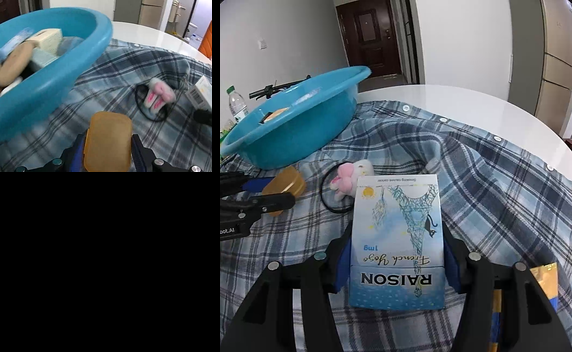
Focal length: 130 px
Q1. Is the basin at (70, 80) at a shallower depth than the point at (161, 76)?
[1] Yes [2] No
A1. 1

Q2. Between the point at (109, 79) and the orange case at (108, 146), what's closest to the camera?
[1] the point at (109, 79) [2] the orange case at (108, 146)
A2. 2

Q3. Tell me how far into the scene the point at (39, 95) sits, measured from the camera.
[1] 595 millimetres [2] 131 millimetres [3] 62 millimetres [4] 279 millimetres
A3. 3

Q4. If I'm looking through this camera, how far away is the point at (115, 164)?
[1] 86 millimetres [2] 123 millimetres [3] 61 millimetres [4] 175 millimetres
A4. 1

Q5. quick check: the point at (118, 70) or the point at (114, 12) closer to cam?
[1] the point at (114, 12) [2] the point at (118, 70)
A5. 2

